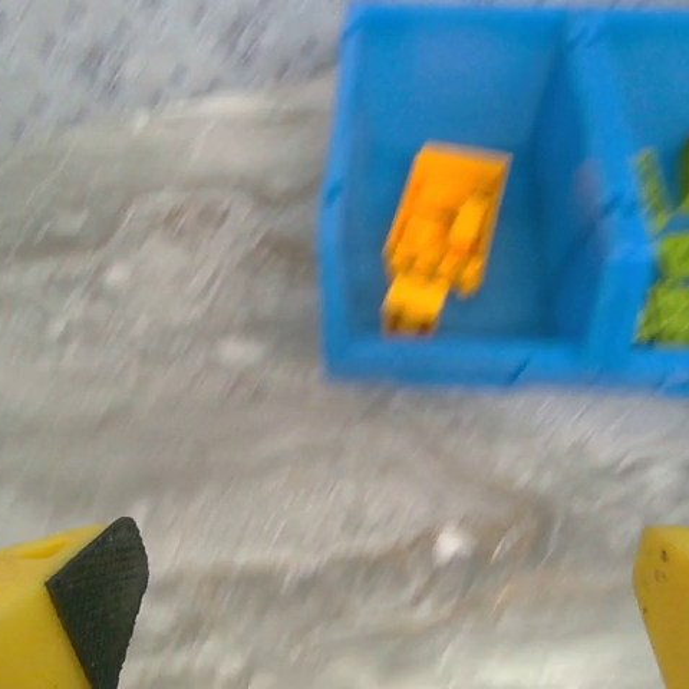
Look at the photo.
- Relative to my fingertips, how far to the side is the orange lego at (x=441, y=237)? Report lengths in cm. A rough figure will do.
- 4cm to the right
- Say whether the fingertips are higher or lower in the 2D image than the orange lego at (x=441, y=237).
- lower
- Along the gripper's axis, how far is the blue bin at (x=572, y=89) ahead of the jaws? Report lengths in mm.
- 315mm
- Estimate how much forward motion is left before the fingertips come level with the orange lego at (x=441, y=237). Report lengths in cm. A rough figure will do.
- 31cm
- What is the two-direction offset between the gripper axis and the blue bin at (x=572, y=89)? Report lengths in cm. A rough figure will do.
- 12cm to the right, 7cm up
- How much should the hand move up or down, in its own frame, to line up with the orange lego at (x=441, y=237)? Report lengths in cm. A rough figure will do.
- 3cm down
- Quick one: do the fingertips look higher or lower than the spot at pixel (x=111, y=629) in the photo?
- higher
